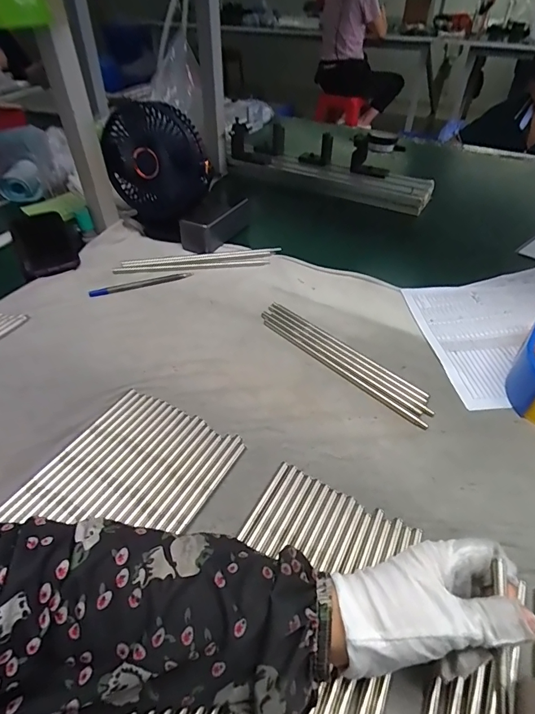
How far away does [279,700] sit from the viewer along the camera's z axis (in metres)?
0.217

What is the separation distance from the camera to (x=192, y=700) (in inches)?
9.09

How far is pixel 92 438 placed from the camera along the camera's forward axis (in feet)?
1.301

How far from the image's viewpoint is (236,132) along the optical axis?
2.898 feet

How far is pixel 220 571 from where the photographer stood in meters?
0.245

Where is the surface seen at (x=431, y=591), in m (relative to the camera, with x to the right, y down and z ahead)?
(0.092, 0.132, 0.234)

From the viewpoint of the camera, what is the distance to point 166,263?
64.5cm

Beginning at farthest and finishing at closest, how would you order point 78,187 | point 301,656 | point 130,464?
point 78,187, point 130,464, point 301,656

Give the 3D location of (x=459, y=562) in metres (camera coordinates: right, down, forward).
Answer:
(0.114, 0.122, 0.247)

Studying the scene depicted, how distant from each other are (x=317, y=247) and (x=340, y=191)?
12.3 cm

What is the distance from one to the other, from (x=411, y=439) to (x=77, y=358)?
373 mm

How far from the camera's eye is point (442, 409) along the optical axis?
42.9 cm

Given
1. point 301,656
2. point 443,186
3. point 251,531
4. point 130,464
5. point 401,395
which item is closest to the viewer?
point 301,656

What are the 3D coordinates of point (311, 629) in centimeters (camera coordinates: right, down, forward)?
(2.5, 15.2, 23.2)

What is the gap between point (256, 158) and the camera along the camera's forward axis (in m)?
0.914

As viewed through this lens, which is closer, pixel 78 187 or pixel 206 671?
pixel 206 671

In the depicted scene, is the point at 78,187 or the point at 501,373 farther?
the point at 78,187

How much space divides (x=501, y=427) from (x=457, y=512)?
11.8cm

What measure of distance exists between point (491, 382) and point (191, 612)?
1.271 feet

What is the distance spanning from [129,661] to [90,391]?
0.275 m

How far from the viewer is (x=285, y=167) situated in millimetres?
893

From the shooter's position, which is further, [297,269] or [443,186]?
[443,186]

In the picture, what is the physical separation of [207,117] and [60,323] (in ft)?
1.870
